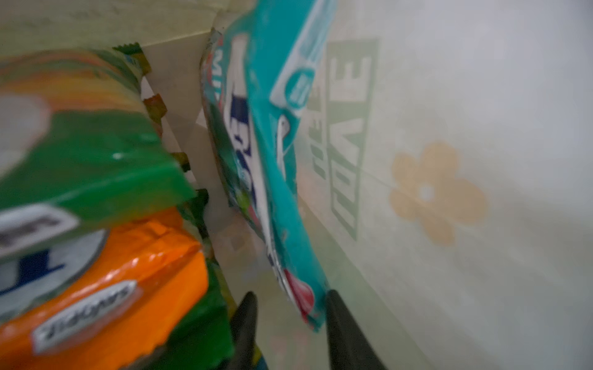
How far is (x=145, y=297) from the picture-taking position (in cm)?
6.1

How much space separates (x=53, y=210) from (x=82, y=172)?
0.01m

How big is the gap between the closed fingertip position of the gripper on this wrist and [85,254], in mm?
77

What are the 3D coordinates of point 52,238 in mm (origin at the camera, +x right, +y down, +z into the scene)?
(-61, 13, 53)

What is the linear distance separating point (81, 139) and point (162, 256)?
0.126 feet

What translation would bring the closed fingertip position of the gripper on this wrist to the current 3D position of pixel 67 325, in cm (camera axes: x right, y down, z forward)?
(-5.8, -1.7, -4.2)

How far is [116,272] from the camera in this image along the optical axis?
60mm

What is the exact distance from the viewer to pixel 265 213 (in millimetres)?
85

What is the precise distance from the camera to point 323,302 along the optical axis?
0.10 meters

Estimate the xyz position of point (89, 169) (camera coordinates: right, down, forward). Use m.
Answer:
(-0.053, -0.004, 0.055)

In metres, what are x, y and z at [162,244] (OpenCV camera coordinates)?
(-0.041, 0.018, 0.066)

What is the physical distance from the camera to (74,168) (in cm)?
5.4

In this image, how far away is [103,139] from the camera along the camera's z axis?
6.0cm

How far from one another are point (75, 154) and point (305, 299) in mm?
95

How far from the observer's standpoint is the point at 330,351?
8.6 centimetres

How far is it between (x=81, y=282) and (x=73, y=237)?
0.01 m

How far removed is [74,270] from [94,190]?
0.073ft

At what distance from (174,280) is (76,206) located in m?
0.03

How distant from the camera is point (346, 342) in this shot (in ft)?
0.21

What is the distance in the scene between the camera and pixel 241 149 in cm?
8.5
